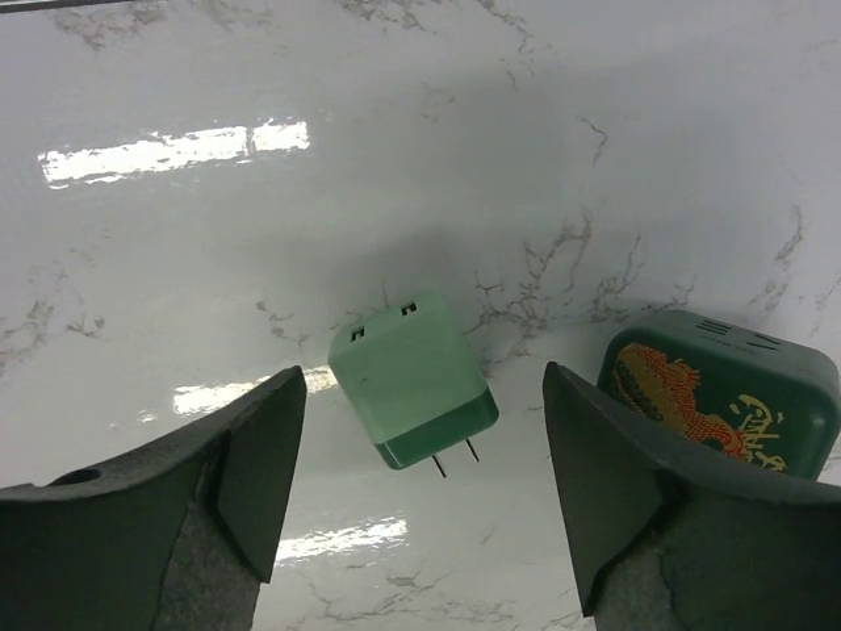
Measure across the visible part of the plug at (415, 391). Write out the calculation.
Real span ≈ 3.9 cm
Edge pixels: (360, 419), (476, 361)
Span in the image = √((476 − 360)² + (419 − 361)²) = 130 px
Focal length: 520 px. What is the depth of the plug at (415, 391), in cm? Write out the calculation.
Distance = focal length × real span ÷ span in the image = 520 × 3.9 ÷ 130 = 15.6 cm
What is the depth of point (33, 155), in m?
0.149
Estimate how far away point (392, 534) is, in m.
0.205
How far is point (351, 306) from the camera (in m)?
0.174
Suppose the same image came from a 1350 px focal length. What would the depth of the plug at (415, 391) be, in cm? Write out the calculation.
Distance = focal length × real span ÷ span in the image = 1350 × 3.9 ÷ 130 = 40.5 cm
